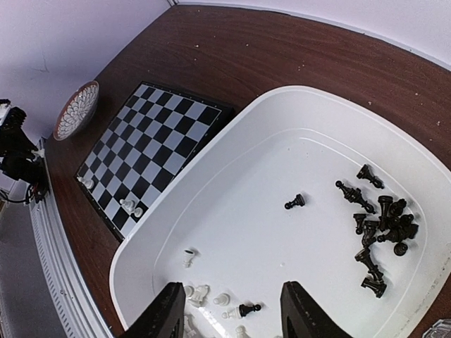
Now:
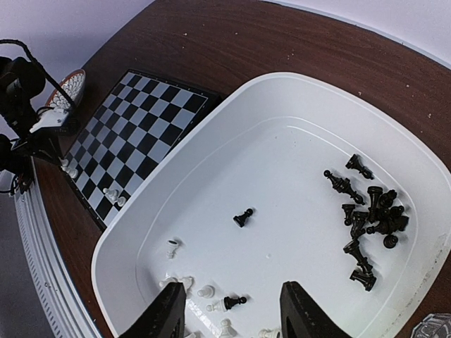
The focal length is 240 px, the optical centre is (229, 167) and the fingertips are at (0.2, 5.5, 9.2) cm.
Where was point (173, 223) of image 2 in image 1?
[190, 233]
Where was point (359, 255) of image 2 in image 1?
[369, 263]
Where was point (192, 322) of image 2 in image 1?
[207, 329]
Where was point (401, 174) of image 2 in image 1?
[411, 184]
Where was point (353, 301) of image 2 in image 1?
[364, 308]
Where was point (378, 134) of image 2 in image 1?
[388, 145]
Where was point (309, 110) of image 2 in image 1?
[320, 122]
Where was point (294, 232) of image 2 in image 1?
[307, 241]
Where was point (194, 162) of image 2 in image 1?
[209, 174]
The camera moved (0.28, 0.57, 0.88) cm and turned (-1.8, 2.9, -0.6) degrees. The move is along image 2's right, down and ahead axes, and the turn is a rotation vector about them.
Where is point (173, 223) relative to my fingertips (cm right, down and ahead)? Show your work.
Match in image 1: (190, 233)
Lens distortion: small
Corrected for the turn = (190, 233) rotated by (1.8, -2.9, 0.6) degrees = (177, 225)
Parallax in x = 177 - 173 = 4 px, too small to triangulate
Depth by eye ≈ 30.4 cm
Right of the camera ≈ -7.3 cm
Down from the camera ≈ 7.4 cm
From the fingertips = (right, down, depth) - fingertips = (-7.3, 7.4, 30.4) - (0.2, 5.5, 9.2) = (-7.5, 1.9, 21.2) cm
Is that point where the fingertips would close? no
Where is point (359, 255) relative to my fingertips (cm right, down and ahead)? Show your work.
Match in image 1: (369, 263)
Lens distortion: too large to triangulate
Depth by eye ≈ 21.5 cm
Right of the camera ≈ 13.7 cm
Down from the camera ≈ 9.3 cm
From the fingertips = (right, down, depth) - fingertips = (13.7, 9.3, 21.5) - (0.2, 5.5, 9.2) = (13.5, 3.8, 12.3) cm
Is that point where the fingertips would close? no
